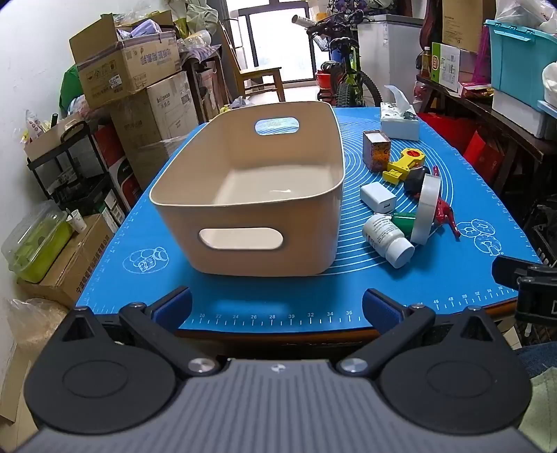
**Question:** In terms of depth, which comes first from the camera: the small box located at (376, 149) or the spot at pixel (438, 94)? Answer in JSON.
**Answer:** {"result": "small box located at (376, 149)"}

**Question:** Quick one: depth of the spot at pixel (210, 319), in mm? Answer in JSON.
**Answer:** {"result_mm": 265}

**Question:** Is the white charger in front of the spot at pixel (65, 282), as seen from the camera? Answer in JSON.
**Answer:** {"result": true}

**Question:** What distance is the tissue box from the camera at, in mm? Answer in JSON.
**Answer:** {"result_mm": 505}

